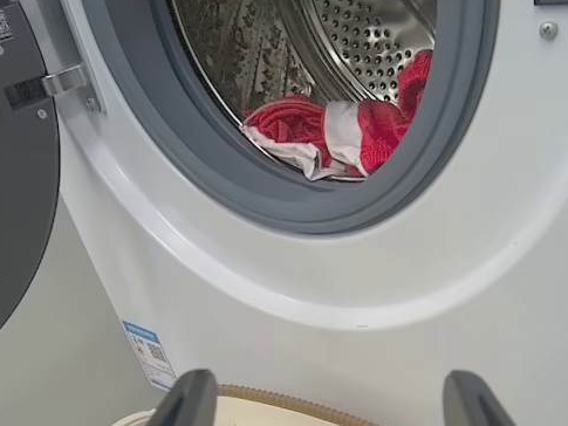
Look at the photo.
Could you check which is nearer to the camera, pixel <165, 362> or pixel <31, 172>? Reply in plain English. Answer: Pixel <31, 172>, it seems.
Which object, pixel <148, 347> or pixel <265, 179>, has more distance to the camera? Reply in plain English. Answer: Farther: pixel <148, 347>
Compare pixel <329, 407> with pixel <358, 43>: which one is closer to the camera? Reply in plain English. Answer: Closer: pixel <329, 407>
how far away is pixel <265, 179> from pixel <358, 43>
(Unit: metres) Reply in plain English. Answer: The distance is about 0.231 metres.
